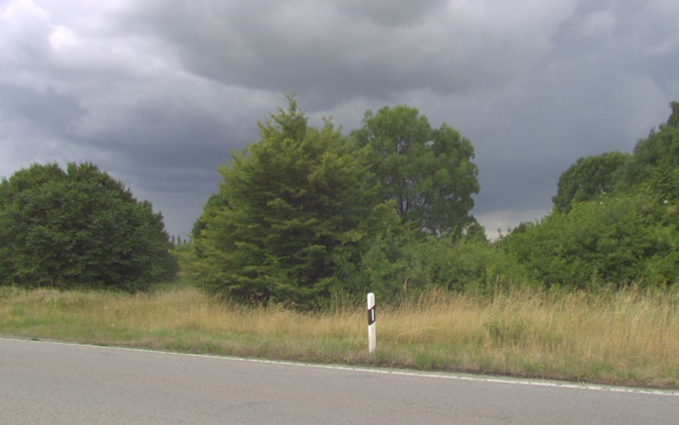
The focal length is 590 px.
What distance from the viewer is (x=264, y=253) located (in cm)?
1863

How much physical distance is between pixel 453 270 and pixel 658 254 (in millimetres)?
6631

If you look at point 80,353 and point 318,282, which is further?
point 318,282

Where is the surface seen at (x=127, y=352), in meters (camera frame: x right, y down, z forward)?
(-3.89, 2.50, 10.82)

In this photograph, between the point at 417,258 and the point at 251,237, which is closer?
the point at 417,258

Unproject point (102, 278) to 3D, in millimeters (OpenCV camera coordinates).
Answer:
(-12547, 3420, 31348)

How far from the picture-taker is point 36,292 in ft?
92.4

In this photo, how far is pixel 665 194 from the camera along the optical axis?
817 inches

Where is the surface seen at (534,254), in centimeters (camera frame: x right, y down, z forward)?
(656, 139, 1978)

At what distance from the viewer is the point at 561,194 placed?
43.3 metres

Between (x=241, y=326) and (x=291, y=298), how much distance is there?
2695 mm

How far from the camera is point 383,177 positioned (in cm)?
2415

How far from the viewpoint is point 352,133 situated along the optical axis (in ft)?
85.8

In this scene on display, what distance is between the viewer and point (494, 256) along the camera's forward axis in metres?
17.3

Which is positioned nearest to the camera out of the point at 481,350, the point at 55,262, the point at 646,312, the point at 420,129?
the point at 481,350

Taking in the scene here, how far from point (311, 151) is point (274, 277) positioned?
14.0ft

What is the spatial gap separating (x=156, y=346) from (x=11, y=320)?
914 cm

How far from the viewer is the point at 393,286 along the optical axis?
16.5 metres

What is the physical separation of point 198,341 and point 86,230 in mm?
23528

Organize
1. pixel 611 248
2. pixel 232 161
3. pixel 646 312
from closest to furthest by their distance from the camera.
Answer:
pixel 646 312 → pixel 611 248 → pixel 232 161

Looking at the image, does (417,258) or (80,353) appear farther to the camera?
(417,258)

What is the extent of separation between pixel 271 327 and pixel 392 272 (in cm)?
484

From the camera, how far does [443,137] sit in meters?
25.0
